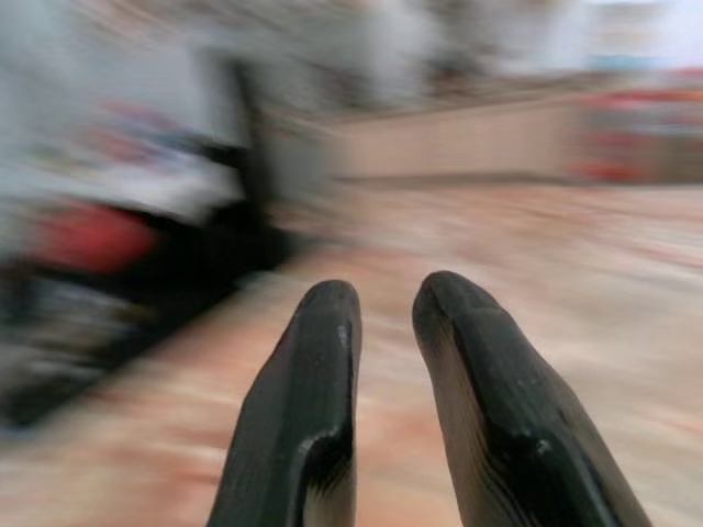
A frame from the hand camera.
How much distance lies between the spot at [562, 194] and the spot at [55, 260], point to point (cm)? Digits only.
103.3
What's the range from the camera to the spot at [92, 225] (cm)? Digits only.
82.5
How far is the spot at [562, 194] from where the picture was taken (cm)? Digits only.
96.0
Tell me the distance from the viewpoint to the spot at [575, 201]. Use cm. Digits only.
91.3
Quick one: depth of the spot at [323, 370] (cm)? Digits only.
6.2
